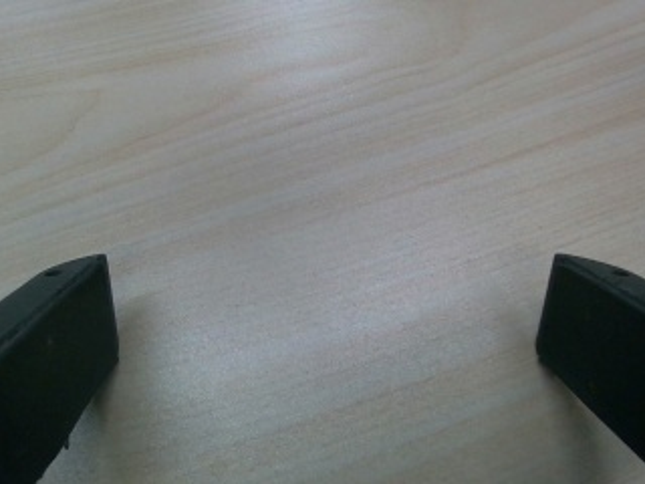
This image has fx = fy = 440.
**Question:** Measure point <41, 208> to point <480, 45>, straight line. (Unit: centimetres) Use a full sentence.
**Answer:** In the real scene, point <41, 208> and point <480, 45> are separated by 14.7 centimeters, point to point.

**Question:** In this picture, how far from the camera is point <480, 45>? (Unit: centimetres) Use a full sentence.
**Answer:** The range from the camera to point <480, 45> is 15.1 centimeters.

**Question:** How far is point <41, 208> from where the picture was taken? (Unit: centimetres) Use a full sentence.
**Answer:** In this image, the depth of point <41, 208> is roughly 11.5 centimeters.

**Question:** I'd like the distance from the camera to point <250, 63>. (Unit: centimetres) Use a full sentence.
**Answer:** Point <250, 63> is at a depth of 14.0 centimeters.

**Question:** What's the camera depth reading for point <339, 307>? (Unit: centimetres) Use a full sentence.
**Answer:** Looking through the camera, point <339, 307> is about 11.2 centimeters away.

